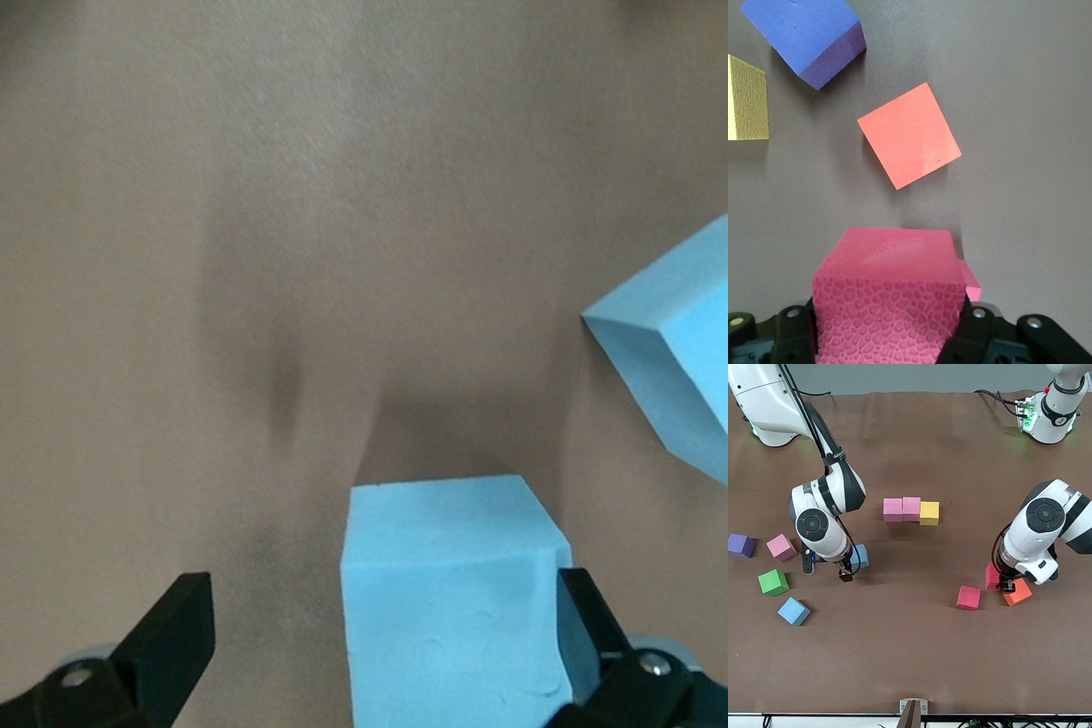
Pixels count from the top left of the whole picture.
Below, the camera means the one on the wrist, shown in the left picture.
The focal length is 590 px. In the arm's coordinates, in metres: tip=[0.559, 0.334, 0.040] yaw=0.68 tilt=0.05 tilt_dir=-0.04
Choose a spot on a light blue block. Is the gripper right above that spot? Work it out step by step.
Light blue block: at (450, 600)
Where the gripper would land: (384, 580)
Error right in the image ~ 0.017 m
Error up in the image ~ 0.002 m
Image right, in the arm's axes = (cos(yaw), sin(yaw)) = (cos(0.68), sin(0.68)) = (0.778, 0.629)
Image up, in the arm's axes = (-sin(yaw), cos(yaw)) = (-0.629, 0.778)
Move = error right * image right + error up * image up = 0.017 * (0.778, 0.629) + 0.002 * (-0.629, 0.778) = (0.012, 0.012) m
Target = tip + move = (0.559, 0.334) + (0.012, 0.012) = (0.571, 0.346) m
Distance to move = sqrt(0.012**2 + 0.012**2) = 0.017 m
Lined up (within 0.02 m)? 0.017 < 0.02, so yes
